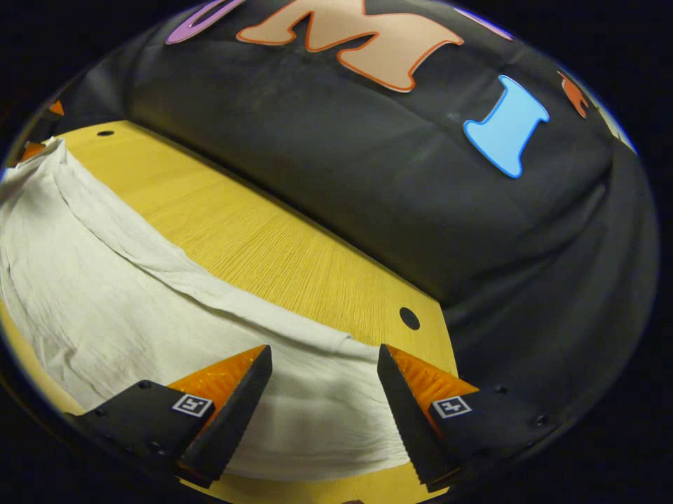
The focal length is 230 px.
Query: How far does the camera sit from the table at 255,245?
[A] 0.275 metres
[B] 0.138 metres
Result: [A]
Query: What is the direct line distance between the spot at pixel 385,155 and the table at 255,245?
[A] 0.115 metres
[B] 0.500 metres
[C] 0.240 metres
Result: [C]
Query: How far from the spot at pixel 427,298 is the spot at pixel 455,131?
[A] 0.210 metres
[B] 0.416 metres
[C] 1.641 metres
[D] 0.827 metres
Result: [B]
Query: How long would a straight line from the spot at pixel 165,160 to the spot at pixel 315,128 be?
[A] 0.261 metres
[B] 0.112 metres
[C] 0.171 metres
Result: [A]
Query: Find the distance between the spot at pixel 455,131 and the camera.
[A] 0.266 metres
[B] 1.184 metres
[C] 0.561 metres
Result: [A]
